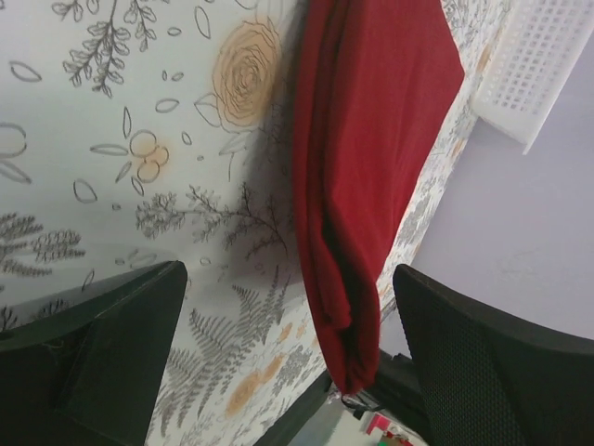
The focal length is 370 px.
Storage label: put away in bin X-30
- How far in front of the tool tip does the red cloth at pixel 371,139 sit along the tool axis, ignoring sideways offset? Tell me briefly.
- 7.5 centimetres forward.
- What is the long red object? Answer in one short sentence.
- It is a piece of folded cloth.
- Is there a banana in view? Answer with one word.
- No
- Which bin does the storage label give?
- Bin X-30
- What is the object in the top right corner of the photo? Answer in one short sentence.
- It is a pale plastic container with small holes, like a basket.
